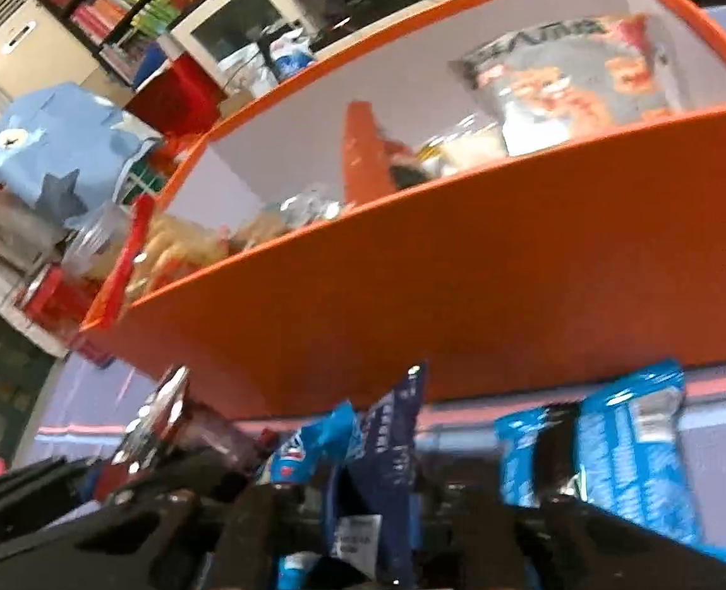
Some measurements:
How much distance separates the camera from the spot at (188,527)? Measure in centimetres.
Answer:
roughly 7.3 centimetres
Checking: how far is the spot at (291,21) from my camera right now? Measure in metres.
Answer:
roughly 1.487 metres
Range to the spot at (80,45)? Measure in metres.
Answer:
roughly 1.841 metres
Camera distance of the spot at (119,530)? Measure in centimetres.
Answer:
roughly 7.0 centimetres
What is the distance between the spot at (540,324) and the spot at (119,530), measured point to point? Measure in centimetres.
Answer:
roughly 12.8 centimetres
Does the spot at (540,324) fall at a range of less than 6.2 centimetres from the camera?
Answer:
no
